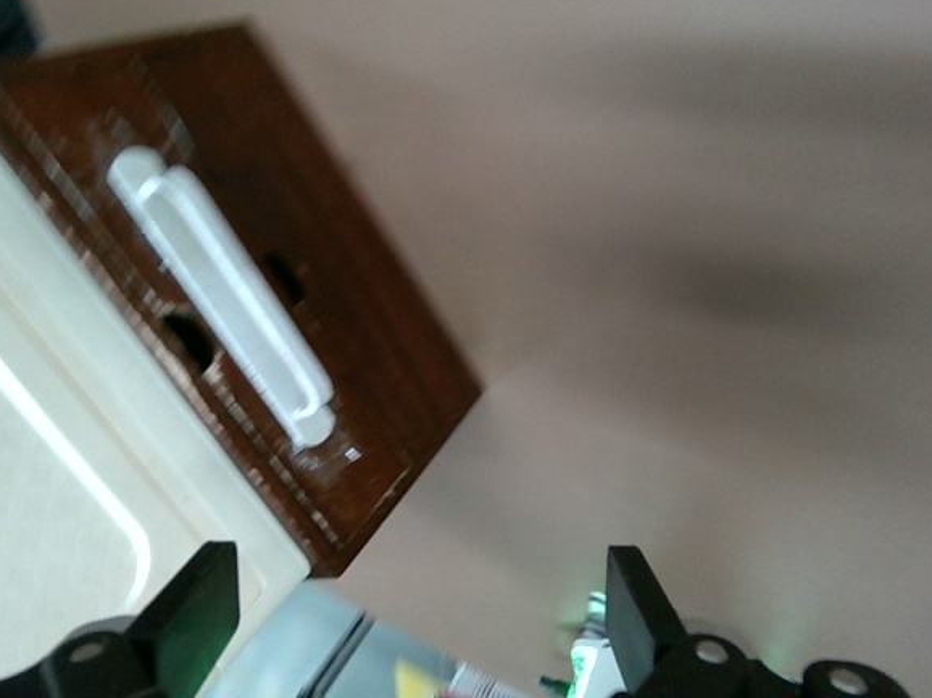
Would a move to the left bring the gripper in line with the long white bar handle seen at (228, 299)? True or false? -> true
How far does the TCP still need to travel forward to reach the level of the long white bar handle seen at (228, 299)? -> 22.2 cm
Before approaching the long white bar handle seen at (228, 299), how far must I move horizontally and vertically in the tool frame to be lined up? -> 12.9 cm left and 2.9 cm up
